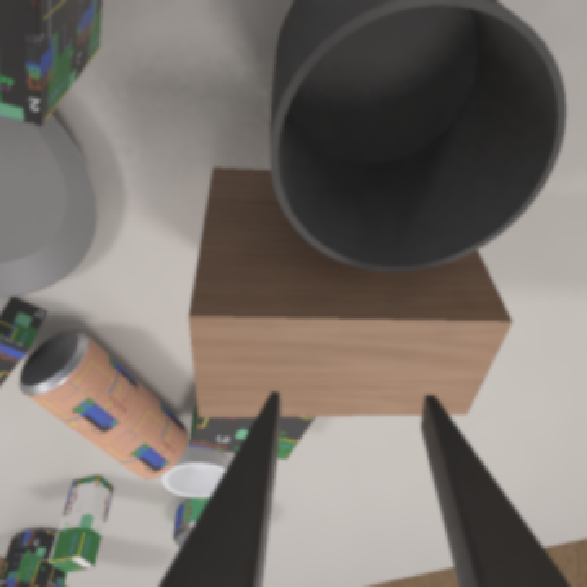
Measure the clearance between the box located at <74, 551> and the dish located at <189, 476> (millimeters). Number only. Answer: 68
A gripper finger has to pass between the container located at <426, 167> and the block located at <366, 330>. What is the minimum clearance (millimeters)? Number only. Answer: 5
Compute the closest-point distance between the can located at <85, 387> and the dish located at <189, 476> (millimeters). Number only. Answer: 30
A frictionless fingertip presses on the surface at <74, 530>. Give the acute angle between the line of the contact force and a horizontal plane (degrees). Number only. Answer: 0
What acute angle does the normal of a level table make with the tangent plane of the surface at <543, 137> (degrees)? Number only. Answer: 0
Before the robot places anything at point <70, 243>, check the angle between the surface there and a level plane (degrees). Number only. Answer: 31
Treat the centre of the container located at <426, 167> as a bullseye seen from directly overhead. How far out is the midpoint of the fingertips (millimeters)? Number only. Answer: 55
